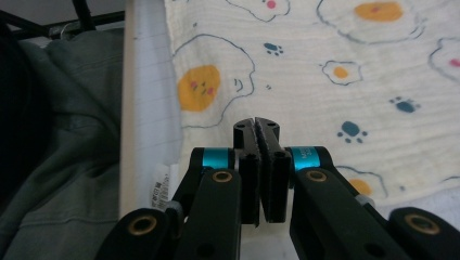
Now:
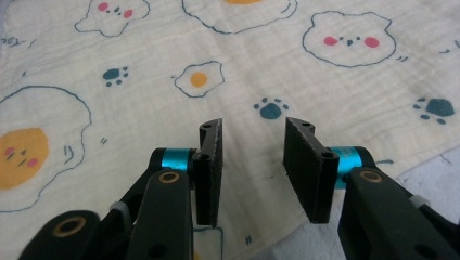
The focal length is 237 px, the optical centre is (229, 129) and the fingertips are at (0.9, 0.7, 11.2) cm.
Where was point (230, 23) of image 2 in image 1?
[364, 35]
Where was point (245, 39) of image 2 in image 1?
[378, 50]
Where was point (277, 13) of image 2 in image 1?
[406, 33]
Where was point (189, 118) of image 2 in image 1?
[335, 97]
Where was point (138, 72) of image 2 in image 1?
[291, 53]
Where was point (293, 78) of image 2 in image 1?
[422, 87]
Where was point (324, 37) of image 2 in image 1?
[451, 59]
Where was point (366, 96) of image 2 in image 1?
out of view
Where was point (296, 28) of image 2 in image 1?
[424, 48]
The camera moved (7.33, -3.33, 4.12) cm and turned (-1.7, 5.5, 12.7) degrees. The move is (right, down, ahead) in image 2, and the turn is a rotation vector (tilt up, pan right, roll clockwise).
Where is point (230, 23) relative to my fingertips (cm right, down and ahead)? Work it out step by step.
Same point in image 1: (364, 35)
Lens distortion: small
With the camera's turn undone = (364, 35) rotated by (1.7, -5.5, -12.7) degrees = (314, 7)
Parallax in x = 314 − 230 = 84 px
Pixels from centre = 314 − 229 = 85 px
Depth = (focal length × move right − pixels from centre × move ahead) / parallax = (237 × 7.33 − 85 × 4.12) / 84 = (1737.21 − 350.2) / 84 = 1387.01 / 84 = 16.5 cm
Right of the camera = (x − centre x) × depth / focal length = (230 − 229) × 16.5 / 237 = 0.1 cm
Down from the camera = (y − centre y) × depth / focal length = (23 − 129) × 16.5 / 237 = -7.4 cm
From the fingertips = (right, down, depth) − fingertips = (0.1, -7.4, 16.5) − (0.9, 0.7, 11.2) = (-0.8, -8.1, 5.3) cm
Would closing now pinch that exact spot? no
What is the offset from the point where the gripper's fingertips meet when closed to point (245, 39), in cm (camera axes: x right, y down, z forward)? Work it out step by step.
Same point in image 1: (378, 50)
Lens distortion: small
With the camera's turn undone = (378, 50) rotated by (1.7, -5.5, -12.7) degrees = (329, 19)
Parallax in x = 329 − 245 = 84 px
Pixels from centre = 329 − 229 = 100 px
Depth = (focal length × move right − pixels from centre × move ahead) / parallax = (237 × 7.33 − 100 × 4.12) / 84 = (1737.21 − 412) / 84 = 1325.21 / 84 = 15.8 cm
Right of the camera = (x − centre x) × depth / focal length = (245 − 229) × 15.8 / 237 = 1.1 cm
Down from the camera = (y − centre y) × depth / focal length = (39 − 129) × 15.8 / 237 = -6.0 cm
From the fingertips = (right, down, depth) − fingertips = (1.1, -6.0, 15.8) − (0.9, 0.7, 11.2) = (0.2, -6.7, 4.6) cm
Would closing now pinch that exact spot? no
